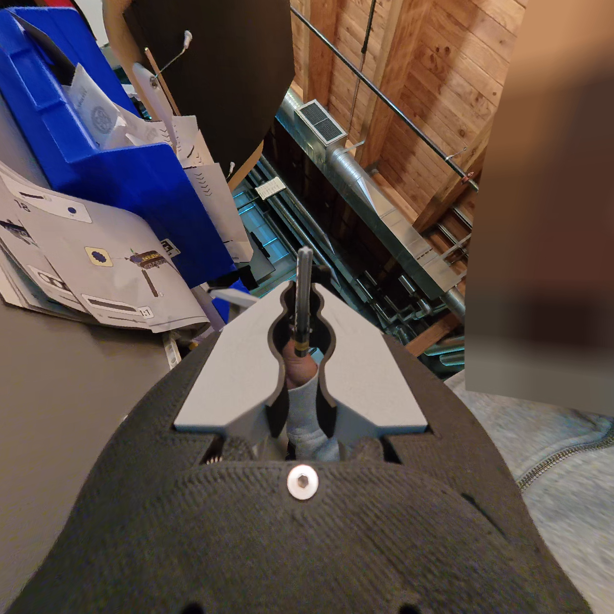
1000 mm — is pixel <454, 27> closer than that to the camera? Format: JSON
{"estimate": false}
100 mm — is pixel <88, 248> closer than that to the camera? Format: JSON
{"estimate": false}
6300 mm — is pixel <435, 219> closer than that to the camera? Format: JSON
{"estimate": true}
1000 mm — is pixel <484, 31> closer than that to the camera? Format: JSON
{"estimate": false}
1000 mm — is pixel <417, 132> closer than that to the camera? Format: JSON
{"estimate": false}
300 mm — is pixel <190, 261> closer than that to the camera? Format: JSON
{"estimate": false}
